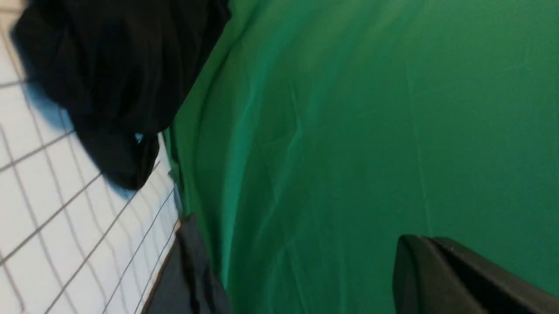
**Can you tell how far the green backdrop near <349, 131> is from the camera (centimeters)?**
63.3 centimeters or so.

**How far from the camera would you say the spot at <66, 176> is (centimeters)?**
It's roughly 35.9 centimeters from the lens.

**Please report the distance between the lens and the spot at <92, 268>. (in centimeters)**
The depth is 37.3 centimeters.

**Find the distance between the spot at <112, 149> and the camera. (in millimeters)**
It's roughly 411 millimeters from the lens.

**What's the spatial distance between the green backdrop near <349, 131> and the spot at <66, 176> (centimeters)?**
roughly 41.4 centimeters

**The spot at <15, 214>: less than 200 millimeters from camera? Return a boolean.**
False

